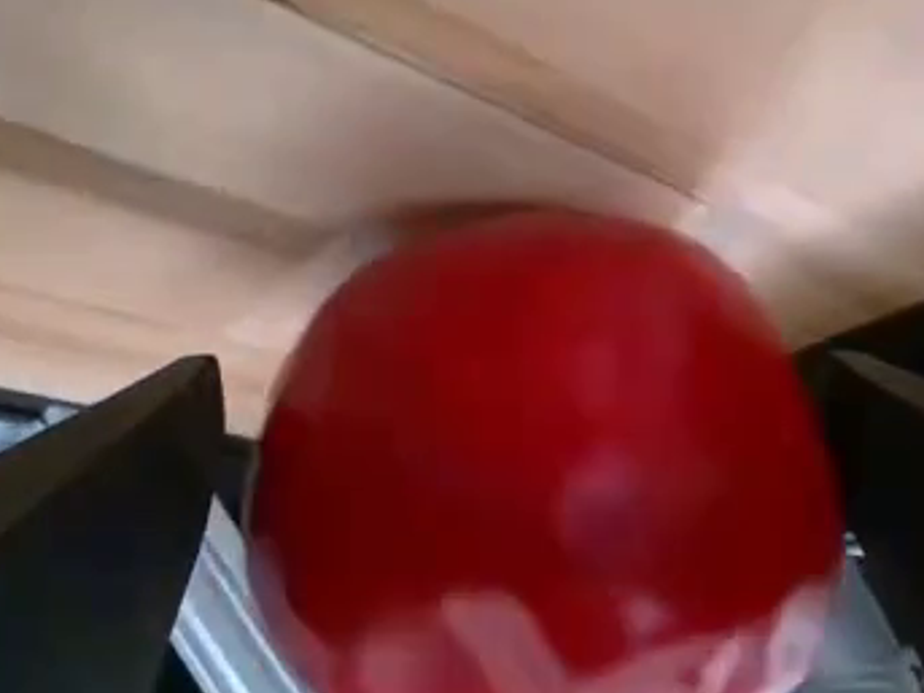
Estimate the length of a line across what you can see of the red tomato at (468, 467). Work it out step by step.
True size ≈ 6.1 cm
Opposite edges: (259, 467), (828, 467)
Size in the image = 828 - 259 = 569 px
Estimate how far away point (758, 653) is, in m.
0.08
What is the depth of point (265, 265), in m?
0.13
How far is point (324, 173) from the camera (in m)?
0.11
